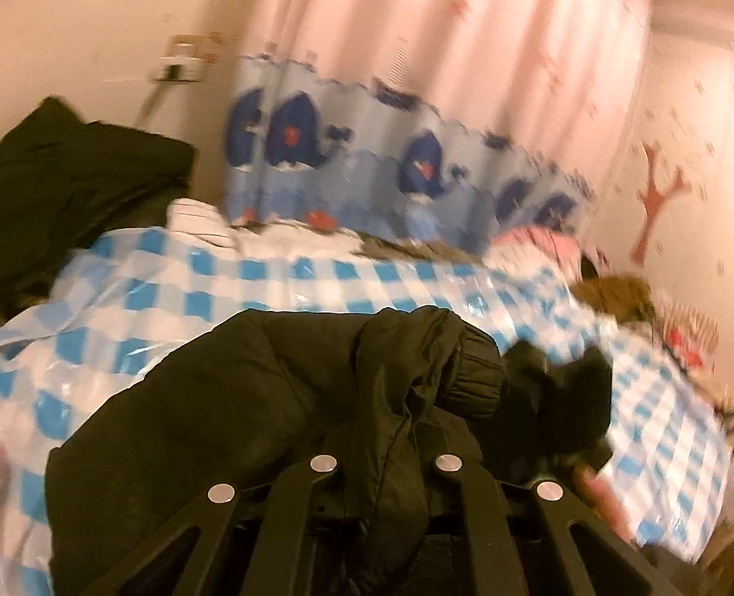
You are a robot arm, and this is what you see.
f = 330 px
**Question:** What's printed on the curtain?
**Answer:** The curtain is printed with blue whales.

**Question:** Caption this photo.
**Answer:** A robot gripper's view of a dark garment in a room with a patterned curtain.

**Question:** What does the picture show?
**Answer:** A gripper is in front of a dark garment lying on a checked covering, with more clothes around and a curtain behind.

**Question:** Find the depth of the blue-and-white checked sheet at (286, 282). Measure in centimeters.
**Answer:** 63.1 cm from the camera.

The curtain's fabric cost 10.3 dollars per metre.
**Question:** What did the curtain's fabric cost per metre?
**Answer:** The curtain's fabric cost 10.3 dollars per metre.

